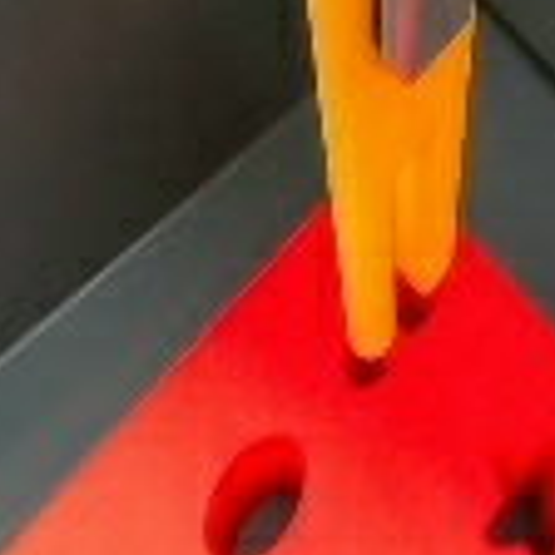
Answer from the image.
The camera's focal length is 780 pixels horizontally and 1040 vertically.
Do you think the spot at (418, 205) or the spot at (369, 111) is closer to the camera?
spot at (369, 111)
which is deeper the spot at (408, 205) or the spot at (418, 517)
spot at (418, 517)
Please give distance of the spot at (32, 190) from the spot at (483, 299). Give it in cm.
19
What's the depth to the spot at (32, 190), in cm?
33
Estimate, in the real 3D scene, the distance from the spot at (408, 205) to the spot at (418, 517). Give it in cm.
9
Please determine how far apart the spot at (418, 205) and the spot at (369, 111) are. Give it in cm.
5
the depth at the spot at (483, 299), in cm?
29
